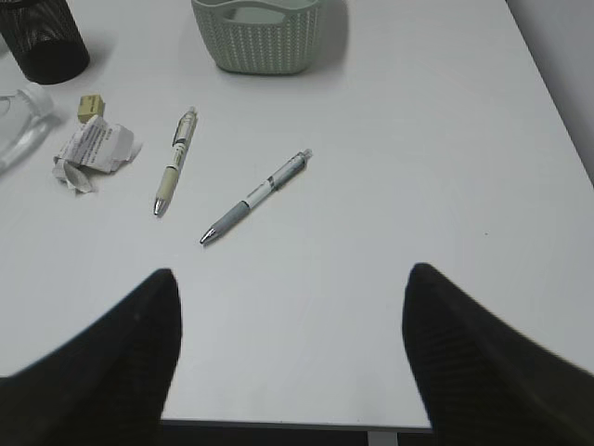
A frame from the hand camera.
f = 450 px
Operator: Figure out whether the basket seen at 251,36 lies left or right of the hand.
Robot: left
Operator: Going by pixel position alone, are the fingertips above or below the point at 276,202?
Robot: below
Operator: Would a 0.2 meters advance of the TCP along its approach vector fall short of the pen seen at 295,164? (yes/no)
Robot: yes
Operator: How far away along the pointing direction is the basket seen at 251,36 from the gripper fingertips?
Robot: 16.3 inches
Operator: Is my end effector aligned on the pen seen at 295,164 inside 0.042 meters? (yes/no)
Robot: no
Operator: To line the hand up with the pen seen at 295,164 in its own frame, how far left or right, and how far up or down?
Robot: 0.3 inches to the right, then 2.8 inches down
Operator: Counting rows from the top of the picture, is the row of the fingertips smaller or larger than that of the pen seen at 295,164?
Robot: larger
